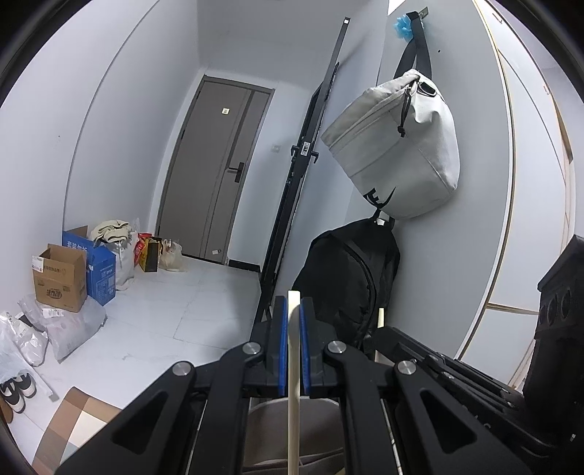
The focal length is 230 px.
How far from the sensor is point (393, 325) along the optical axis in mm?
386

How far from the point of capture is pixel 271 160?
2196mm

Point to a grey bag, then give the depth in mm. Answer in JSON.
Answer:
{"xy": [398, 146], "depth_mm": 282}

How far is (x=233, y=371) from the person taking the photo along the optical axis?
0.065 metres

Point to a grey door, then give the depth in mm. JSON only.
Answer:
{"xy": [215, 168], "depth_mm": 2132}

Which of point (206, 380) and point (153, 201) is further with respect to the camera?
point (153, 201)

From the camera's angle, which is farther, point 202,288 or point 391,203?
point 202,288

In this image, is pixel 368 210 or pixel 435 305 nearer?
pixel 435 305

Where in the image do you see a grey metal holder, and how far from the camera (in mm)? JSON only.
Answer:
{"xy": [318, 435], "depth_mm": 133}

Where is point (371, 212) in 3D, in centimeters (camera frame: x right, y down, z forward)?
(20.8, -9.6, 55.8)

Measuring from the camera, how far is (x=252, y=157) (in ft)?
7.100

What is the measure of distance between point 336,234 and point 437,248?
7.62 inches

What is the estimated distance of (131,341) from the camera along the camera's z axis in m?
0.775

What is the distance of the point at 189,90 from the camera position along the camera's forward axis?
1.796m

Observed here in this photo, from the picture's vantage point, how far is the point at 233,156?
213.6 centimetres

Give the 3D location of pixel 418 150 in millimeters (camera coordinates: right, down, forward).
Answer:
(191, -149, 277)

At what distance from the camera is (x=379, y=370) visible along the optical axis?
6.5 centimetres

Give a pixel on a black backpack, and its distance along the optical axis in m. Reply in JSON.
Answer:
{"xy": [350, 285], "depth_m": 0.344}

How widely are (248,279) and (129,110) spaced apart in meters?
1.796

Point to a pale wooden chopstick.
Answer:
(294, 384)

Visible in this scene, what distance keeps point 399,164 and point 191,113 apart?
2449 millimetres

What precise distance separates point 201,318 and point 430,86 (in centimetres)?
140.4
